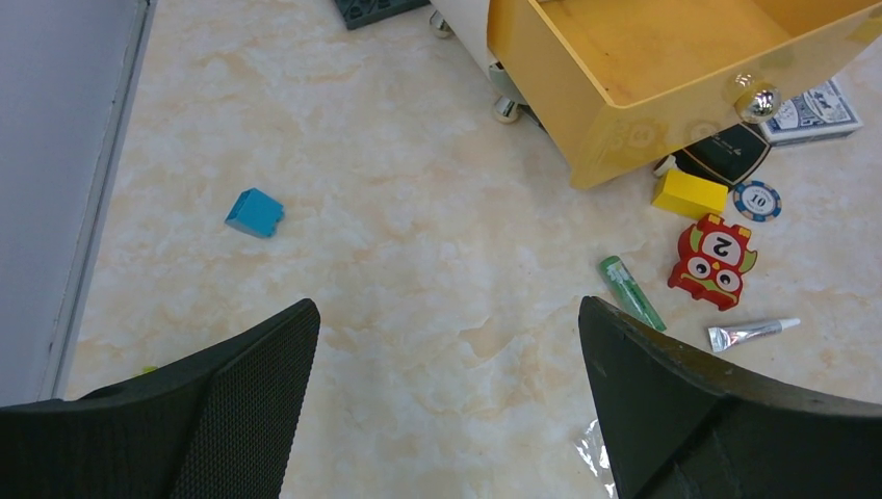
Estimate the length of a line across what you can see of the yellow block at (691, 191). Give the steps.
Actual span ≈ 3.3 cm
Opposite edges: (684, 216), (696, 177)
Span in the image = √((696 - 684)² + (216 - 177)²) = 41 px
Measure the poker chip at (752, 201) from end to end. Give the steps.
Actual span ≈ 4.0 cm
Opposite edges: (734, 201), (780, 201)
Span in the image = 780 - 734 = 46 px
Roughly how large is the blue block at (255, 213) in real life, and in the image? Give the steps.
Actual span ≈ 3.6 cm
Opposite edges: (235, 203), (275, 224)
Span in the image = √((275 - 235)² + (224 - 203)²) = 45 px
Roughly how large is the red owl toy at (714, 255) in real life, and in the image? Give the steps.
Actual span ≈ 6.6 cm
Opposite edges: (696, 299), (727, 226)
Span in the image = √((727 - 696)² + (299 - 226)²) = 79 px
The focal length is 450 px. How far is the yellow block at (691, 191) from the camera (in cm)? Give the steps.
Depth = focal length · actual span / span in the image = 450 · 3.3 / 41 = 36.2 cm
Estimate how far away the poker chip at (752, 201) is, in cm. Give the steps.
Depth = focal length · actual span / span in the image = 450 · 4.0 / 46 = 39.1 cm
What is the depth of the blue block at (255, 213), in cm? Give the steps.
Depth = focal length · actual span / span in the image = 450 · 3.6 / 45 = 36.0 cm
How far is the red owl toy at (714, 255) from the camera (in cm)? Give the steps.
Depth = focal length · actual span / span in the image = 450 · 6.6 / 79 = 37.6 cm
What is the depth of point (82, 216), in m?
0.448
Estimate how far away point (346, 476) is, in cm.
31.6
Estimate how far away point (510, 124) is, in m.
0.426
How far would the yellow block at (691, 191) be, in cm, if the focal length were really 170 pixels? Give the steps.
Depth = focal length · actual span / span in the image = 170 · 3.3 / 41 = 13.7 cm
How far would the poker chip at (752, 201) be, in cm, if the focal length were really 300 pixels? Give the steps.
Depth = focal length · actual span / span in the image = 300 · 4.0 / 46 = 26.1 cm
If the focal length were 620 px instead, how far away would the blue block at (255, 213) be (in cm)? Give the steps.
Depth = focal length · actual span / span in the image = 620 · 3.6 / 45 = 49.6 cm
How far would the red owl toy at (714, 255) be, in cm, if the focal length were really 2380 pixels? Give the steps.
Depth = focal length · actual span / span in the image = 2380 · 6.6 / 79 = 198.8 cm
